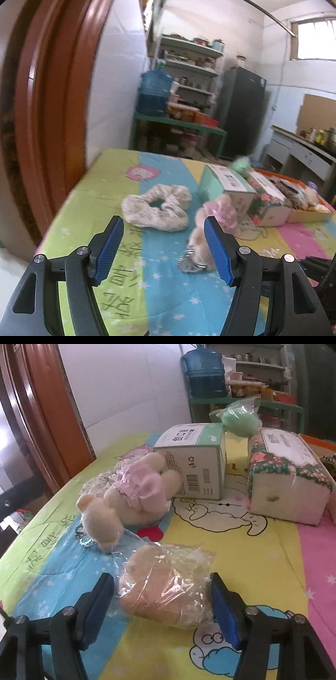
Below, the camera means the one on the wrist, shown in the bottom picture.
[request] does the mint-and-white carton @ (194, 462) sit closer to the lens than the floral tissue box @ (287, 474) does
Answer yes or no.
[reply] No
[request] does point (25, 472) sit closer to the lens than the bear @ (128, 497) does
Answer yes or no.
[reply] No
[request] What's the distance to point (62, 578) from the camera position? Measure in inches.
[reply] Seen from the camera, point (62, 578) lies at a depth of 5.6 in.
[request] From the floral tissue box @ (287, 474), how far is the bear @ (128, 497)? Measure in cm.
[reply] distance from the floral tissue box @ (287, 474) to the bear @ (128, 497) is roughly 13.8 cm
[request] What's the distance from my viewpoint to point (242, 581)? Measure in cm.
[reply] From the viewpoint of this photo, point (242, 581) is 11.5 cm away.
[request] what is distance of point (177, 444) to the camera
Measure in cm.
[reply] Along the camera's viewing axis, point (177, 444) is 16.0 cm out.
